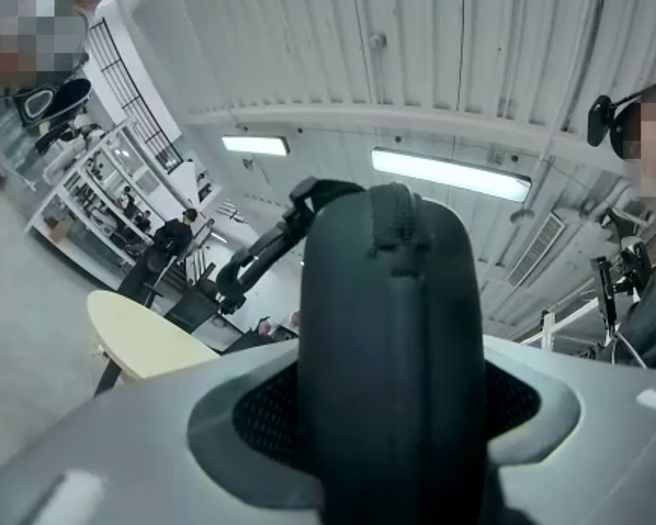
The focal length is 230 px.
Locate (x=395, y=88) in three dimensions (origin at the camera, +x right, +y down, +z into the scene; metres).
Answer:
(0.458, -1.334, 1.386)

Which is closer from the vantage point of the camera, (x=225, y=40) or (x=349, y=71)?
(x=349, y=71)

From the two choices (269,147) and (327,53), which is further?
(269,147)

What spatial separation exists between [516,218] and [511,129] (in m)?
0.67

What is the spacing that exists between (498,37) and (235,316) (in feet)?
26.59

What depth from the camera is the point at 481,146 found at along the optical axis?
1.36m

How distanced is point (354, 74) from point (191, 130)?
334.9 centimetres

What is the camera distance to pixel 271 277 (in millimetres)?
7397

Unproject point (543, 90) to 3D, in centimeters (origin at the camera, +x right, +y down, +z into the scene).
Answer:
(130.3, -106.6, 75.6)

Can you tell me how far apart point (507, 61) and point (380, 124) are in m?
1.03

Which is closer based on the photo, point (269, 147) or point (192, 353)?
point (192, 353)

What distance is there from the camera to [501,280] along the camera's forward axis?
7.916 feet

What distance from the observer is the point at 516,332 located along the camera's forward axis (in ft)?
12.13

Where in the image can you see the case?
[390, 351]

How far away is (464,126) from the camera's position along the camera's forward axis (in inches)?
46.42

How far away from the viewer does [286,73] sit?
1.77 meters

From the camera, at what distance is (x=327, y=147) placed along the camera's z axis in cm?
238.2

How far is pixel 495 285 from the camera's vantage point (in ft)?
9.24
